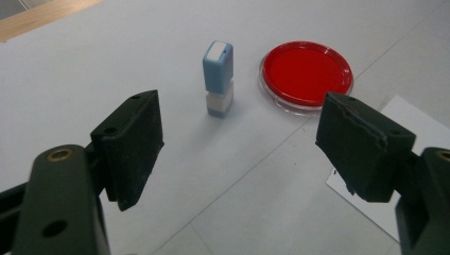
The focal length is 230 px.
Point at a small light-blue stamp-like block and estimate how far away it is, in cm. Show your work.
Location: (218, 58)
Edge pixels: (218, 41), (218, 94)
Span in pixels = 94 − 41 = 53 px
Actual span ≈ 3.5 cm
Depth = focal length × actual span ÷ span in pixels = 230 × 3.5 ÷ 53 = 15.2 cm
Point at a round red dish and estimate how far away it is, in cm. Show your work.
Location: (305, 70)
Edge pixels: (261, 75), (351, 75)
Span in pixels = 351 − 261 = 90 px
Actual span ≈ 7.6 cm
Depth = focal length × actual span ÷ span in pixels = 230 × 7.6 ÷ 90 = 19.4 cm
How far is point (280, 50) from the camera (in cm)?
21.3
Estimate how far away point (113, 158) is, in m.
0.074
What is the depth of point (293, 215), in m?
0.150
